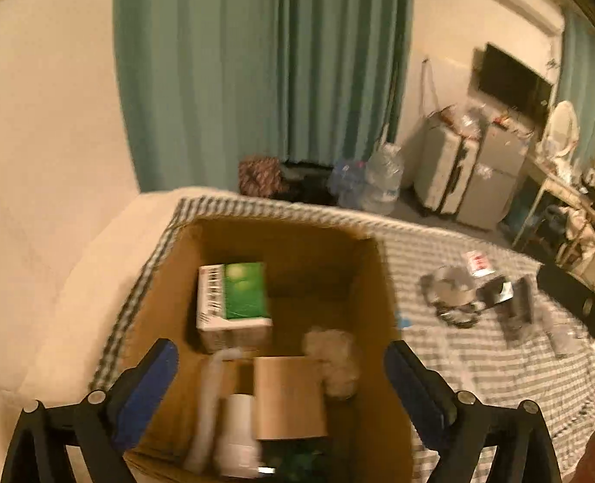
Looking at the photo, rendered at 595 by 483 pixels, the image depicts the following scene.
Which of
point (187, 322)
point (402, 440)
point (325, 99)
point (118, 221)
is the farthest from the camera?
point (325, 99)

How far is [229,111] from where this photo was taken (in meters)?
1.086

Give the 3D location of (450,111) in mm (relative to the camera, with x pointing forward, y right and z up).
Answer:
(1439, 1044, 911)

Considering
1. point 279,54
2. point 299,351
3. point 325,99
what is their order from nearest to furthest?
point 299,351 → point 279,54 → point 325,99

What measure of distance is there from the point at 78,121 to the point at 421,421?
55.4 cm

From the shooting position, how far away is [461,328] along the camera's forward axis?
36.2 cm

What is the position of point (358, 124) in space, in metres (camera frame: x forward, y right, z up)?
(1.831, 0.467, 0.885)

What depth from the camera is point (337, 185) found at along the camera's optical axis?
1.628 m

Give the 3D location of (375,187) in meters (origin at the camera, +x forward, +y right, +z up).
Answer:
(1.552, 0.473, 0.336)

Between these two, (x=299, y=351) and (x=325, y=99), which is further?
(x=325, y=99)

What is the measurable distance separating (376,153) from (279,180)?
63.8cm

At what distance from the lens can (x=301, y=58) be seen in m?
1.586

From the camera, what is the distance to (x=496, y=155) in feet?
4.349

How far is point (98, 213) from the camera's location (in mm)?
415

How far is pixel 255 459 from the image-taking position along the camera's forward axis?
193mm

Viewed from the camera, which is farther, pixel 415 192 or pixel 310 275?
pixel 415 192

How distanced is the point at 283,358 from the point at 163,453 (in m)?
0.177

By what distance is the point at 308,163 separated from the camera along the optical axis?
2.131m

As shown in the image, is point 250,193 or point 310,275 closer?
point 310,275

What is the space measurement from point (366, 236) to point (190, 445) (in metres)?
0.304

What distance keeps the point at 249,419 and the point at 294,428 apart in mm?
48

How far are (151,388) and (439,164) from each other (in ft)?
5.880

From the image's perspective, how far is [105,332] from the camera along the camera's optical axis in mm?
294
